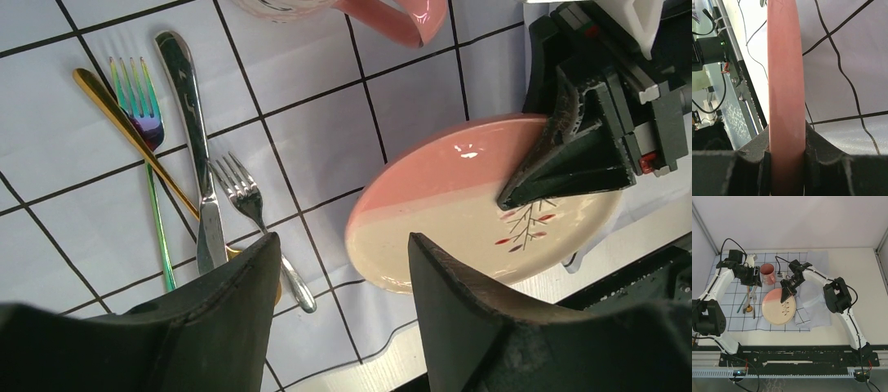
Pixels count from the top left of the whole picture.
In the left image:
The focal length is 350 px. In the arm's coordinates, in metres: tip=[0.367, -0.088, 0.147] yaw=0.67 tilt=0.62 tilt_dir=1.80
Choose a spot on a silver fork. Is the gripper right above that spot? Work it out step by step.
Silver fork: pixel (245, 196)
Spot straight below the gripper: (294, 167)
Gap right in the picture ≈ -0.038 m
Gap up in the picture ≈ -0.019 m
Picture right, in the arm's axes = (cos(yaw), sin(yaw)) = (cos(0.67), sin(0.67)) = (0.784, 0.621)
Picture up, in the arm's axes = (-sin(yaw), cos(yaw)) = (-0.621, 0.784)
Move = gap right × picture right + gap up × picture up = -0.038 × (0.784, 0.621) + (-0.019) × (-0.621, 0.784) = (-0.018, -0.038) m
Target = tip + move = (0.367, -0.088) + (-0.018, -0.038) = (0.349, -0.126) m
Length of the move = √((-0.018)² + (-0.038)²) = 0.042 m
Lined up (within 0.02 m)? 0.042 ≥ 0.02, so no
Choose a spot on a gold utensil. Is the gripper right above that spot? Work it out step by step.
Gold utensil: pixel (98, 95)
Spot straight below the gripper: (294, 167)
Gap right in the picture ≈ -0.120 m
Gap up in the picture ≈ 0.057 m
Picture right, in the arm's axes = (cos(yaw), sin(yaw)) = (cos(0.67), sin(0.67)) = (0.784, 0.621)
Picture up, in the arm's axes = (-sin(yaw), cos(yaw)) = (-0.621, 0.784)
Move = gap right × picture right + gap up × picture up = -0.120 × (0.784, 0.621) + 0.057 × (-0.621, 0.784) = (-0.129, -0.030) m
Target = tip + move = (0.367, -0.088) + (-0.129, -0.030) = (0.238, -0.118) m
Length of the move = √((-0.129)² + (-0.030)²) = 0.132 m
Lined up (within 0.02 m)? 0.132 ≥ 0.02, so no
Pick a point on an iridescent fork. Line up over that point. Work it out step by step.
Iridescent fork: pixel (143, 106)
Spot straight below the gripper: (294, 167)
Gap right in the picture ≈ -0.096 m
Gap up in the picture ≈ 0.049 m
Picture right, in the arm's axes = (cos(yaw), sin(yaw)) = (cos(0.67), sin(0.67)) = (0.784, 0.621)
Picture up, in the arm's axes = (-sin(yaw), cos(yaw)) = (-0.621, 0.784)
Move = gap right × picture right + gap up × picture up = -0.096 × (0.784, 0.621) + 0.049 × (-0.621, 0.784) = (-0.106, -0.021) m
Target = tip + move = (0.367, -0.088) + (-0.106, -0.021) = (0.261, -0.109) m
Length of the move = √((-0.106)² + (-0.021)²) = 0.108 m
Lined up before moving (within 0.02 m)? 0.108 ≥ 0.02, so no
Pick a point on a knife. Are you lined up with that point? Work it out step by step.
Knife: pixel (192, 122)
Spot straight below the gripper: (294, 167)
Gap right in the picture ≈ -0.068 m
Gap up in the picture ≈ 0.038 m
Picture right, in the arm's axes = (cos(yaw), sin(yaw)) = (cos(0.67), sin(0.67)) = (0.784, 0.621)
Picture up, in the arm's axes = (-sin(yaw), cos(yaw)) = (-0.621, 0.784)
Move = gap right × picture right + gap up × picture up = -0.068 × (0.784, 0.621) + 0.038 × (-0.621, 0.784) = (-0.077, -0.012) m
Target = tip + move = (0.367, -0.088) + (-0.077, -0.012) = (0.290, -0.100) m
Length of the move = √((-0.077)² + (-0.012)²) = 0.078 m
Lined up (within 0.02 m)? 0.078 ≥ 0.02, so no
